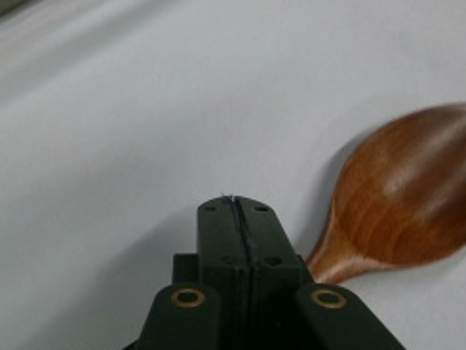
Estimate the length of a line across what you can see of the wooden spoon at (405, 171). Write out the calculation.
Real span ≈ 4.5 cm
Endpoints: (394, 118), (425, 264)
Span in the image = √((425 - 394)² + (264 - 118)²) = 149 px
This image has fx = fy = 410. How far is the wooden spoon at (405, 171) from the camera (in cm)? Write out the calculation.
Depth = focal length · real span / span in the image = 410 · 4.5 / 149 = 12.4 cm
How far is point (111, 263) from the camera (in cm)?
12.1
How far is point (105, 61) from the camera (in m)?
0.149
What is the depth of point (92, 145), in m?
0.135
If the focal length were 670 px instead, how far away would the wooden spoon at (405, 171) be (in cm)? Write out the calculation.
Depth = focal length · real span / span in the image = 670 · 4.5 / 149 = 20.2 cm
